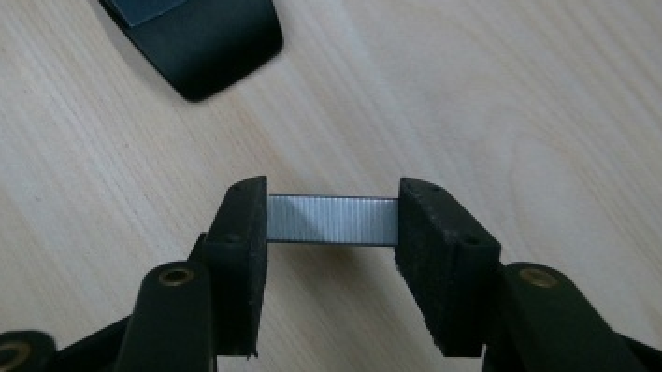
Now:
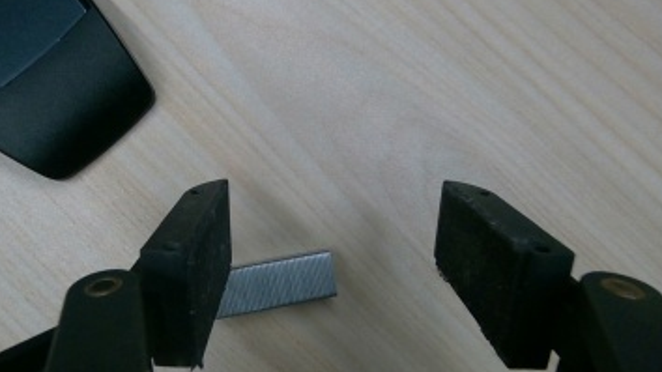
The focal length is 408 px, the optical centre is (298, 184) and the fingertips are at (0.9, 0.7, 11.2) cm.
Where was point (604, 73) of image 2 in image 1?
out of view
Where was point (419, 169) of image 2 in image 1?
[508, 154]
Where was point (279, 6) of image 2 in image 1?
out of view
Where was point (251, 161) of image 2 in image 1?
[355, 117]
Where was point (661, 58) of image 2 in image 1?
out of view
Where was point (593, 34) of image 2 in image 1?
out of view
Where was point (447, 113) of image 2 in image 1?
[546, 108]
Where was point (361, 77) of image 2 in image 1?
[470, 60]
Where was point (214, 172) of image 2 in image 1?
[321, 121]
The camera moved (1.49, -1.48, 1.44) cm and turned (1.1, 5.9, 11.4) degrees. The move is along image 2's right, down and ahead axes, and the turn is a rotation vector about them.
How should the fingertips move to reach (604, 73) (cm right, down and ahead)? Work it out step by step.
Same point in image 1: out of view, so can't triangulate
Estimated depth ≈ 13.9 cm
Right of the camera ≈ 10.6 cm
Down from the camera ≈ -3.8 cm
From the fingertips = (right, down, depth) - fingertips = (10.6, -3.8, 13.9) - (0.9, 0.7, 11.2) = (9.7, -4.5, 2.7) cm
Is that point where the fingertips would close? no
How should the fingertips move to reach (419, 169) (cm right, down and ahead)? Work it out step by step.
Same point in image 1: (508, 154)
Lens distortion: small
With the camera's turn undone = (508, 154) rotated by (-1.1, -5.9, -11.4) degrees = (449, 128)
Shift in y = 128 - 169 = -41 px
Pixels from centre = 128 - 184 = -56 px
Depth = (focal length * move down - pixels from centre * move ahead) / shift = (408 * (-1.48) - (-56) * 1.44) / (-41) = (-603.84 - (-80.64)) / (-41) = -523.2 / (-41) = 12.8 cm
Right of the camera = (x - centre x) * depth / focal length = (419 - 298) * 12.8 / 408 = 3.8 cm
Down from the camera = (y - centre y) * depth / focal length = (169 - 184) * 12.8 / 408 = -0.5 cm
From the fingertips = (right, down, depth) - fingertips = (3.8, -0.5, 12.8) - (0.9, 0.7, 11.2) = (2.9, -1.2, 1.6) cm
Is that point where the fingertips would close? no
